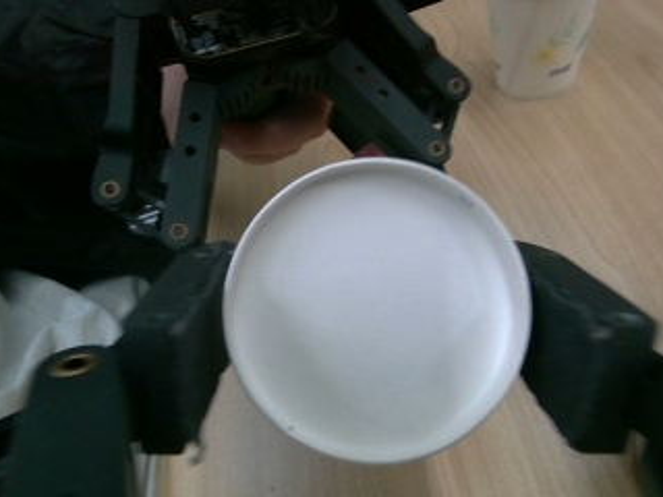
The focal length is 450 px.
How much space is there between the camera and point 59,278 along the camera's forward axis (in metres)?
0.312

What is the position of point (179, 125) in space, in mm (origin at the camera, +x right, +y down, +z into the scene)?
(-46, -37, 135)

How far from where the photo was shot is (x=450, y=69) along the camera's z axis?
14.6 centimetres

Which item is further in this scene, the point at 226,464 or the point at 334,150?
the point at 334,150

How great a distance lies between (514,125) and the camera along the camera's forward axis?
0.303 metres

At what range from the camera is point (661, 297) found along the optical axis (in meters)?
0.213

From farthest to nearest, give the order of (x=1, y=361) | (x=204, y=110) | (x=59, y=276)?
(x=59, y=276)
(x=1, y=361)
(x=204, y=110)

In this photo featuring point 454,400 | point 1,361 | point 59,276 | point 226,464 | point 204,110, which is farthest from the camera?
point 59,276

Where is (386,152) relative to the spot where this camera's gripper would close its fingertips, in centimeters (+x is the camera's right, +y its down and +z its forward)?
(1.0, -3.8, 3.8)

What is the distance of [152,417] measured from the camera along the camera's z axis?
0.069m

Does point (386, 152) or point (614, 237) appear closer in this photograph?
point (386, 152)

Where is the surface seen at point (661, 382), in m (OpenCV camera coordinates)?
(0.046, 0.019, 0.063)

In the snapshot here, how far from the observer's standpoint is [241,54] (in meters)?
0.135

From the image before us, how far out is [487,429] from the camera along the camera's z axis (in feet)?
0.660

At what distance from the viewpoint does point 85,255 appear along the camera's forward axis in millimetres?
314

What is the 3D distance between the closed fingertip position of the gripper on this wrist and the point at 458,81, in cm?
7.7

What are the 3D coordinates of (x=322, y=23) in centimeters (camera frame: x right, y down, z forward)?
(-0.3, -6.8, 13.5)

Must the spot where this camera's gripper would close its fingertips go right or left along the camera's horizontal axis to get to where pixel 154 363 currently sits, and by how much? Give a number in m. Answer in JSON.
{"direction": "left", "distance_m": 0.034}

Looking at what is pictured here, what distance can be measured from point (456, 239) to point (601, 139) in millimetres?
252

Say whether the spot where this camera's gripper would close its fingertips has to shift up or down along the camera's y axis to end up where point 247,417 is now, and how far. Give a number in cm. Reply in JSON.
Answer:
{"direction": "down", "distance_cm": 8.2}

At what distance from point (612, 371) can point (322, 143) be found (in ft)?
0.978

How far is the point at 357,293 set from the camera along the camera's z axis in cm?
7.9

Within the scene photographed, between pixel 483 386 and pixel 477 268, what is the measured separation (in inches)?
0.79

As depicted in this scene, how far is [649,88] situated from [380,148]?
24.3 centimetres

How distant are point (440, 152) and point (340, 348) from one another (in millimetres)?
83

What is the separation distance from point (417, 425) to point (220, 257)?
0.155 feet

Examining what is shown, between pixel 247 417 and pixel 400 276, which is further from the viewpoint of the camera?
pixel 247 417
